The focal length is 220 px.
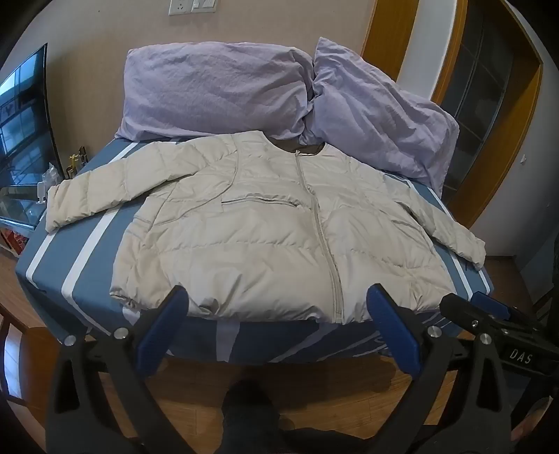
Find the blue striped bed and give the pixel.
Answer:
[87, 265]

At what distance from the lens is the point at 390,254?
0.945 ft

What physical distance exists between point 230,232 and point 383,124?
0.566m

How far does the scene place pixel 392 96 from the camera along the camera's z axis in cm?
50.5

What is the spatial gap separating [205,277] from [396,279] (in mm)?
223

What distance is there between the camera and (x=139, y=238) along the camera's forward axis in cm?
24.3

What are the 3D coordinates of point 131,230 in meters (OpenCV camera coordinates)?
(-0.203, 0.004, 0.246)

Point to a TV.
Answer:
(21, 125)

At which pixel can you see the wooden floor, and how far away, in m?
(314, 391), 0.637 m

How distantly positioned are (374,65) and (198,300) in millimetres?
826

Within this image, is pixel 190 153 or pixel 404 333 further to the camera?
pixel 190 153

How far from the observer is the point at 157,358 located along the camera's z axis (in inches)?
2.71

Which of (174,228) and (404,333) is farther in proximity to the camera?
(174,228)

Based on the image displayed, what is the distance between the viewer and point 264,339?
9.84 inches

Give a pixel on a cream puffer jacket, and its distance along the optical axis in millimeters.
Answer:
[266, 223], 277 millimeters

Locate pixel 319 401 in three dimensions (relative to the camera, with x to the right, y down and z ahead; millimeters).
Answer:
(156, 660, 610)

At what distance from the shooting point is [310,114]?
58.4cm

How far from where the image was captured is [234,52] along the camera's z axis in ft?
1.463

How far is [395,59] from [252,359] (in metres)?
0.945

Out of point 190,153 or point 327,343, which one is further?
point 190,153

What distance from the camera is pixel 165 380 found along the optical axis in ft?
1.851
